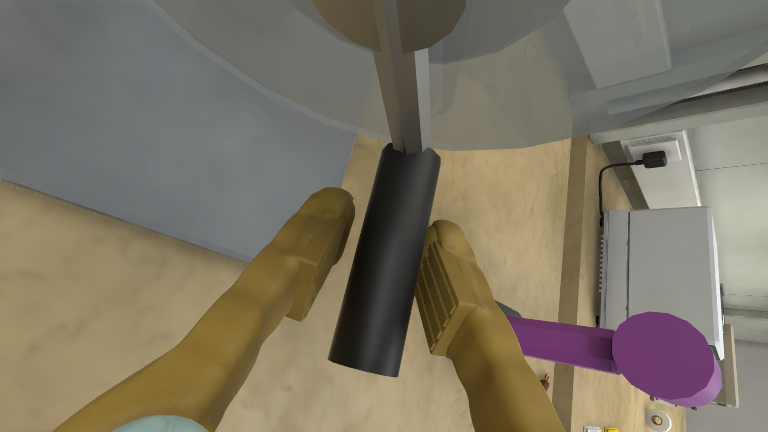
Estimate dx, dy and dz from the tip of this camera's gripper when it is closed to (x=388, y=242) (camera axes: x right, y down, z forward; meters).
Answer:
(0.002, -0.001, -0.022)

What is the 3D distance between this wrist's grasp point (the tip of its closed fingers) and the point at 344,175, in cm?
14.2

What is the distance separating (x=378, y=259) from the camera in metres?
0.112

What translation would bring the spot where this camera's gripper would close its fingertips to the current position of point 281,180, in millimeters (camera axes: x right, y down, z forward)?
(-63, -31, 93)

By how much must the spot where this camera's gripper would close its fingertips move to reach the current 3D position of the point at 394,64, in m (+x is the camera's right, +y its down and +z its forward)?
(0.003, -0.044, -0.050)

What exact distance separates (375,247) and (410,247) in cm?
1.1

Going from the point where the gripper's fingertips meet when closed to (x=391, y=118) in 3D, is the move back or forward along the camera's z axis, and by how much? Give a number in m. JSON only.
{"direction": "back", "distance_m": 0.027}

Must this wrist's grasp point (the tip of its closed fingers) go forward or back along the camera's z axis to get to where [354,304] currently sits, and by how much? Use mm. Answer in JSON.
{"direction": "back", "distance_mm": 26}

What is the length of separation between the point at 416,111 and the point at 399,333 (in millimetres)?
64

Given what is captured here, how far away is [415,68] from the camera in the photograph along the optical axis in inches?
3.47

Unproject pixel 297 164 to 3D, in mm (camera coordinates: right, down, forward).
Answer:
(-56, -33, 238)

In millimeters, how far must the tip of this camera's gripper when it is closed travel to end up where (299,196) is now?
118

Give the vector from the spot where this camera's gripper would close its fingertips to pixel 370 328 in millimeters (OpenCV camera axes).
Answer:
(-3, 23, -30)

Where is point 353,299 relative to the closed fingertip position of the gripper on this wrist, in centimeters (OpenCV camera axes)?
(-0.8, 1.6, -2.5)

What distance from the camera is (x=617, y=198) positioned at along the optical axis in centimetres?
98.6

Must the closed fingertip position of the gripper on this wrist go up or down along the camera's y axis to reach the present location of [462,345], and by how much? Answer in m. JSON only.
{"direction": "down", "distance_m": 0.027}

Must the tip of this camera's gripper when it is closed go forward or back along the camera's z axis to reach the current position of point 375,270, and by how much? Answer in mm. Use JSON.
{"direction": "back", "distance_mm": 24}

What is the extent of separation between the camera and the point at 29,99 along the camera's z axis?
0.484 ft

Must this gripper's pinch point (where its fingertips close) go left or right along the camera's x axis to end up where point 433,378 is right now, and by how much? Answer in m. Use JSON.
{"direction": "right", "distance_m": 0.048}
